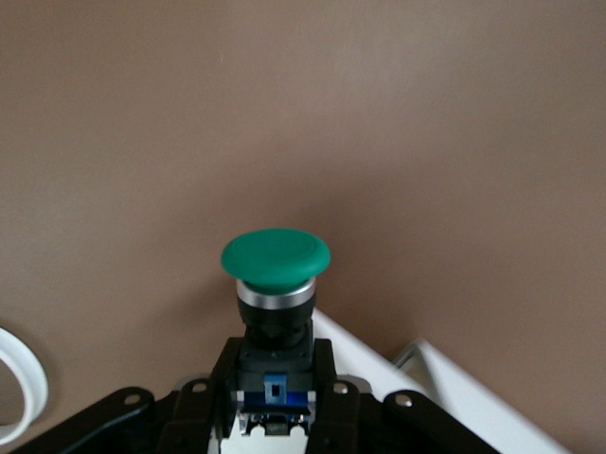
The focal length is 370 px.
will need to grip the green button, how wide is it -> 4.0 cm.
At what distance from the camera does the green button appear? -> 13.6 cm.
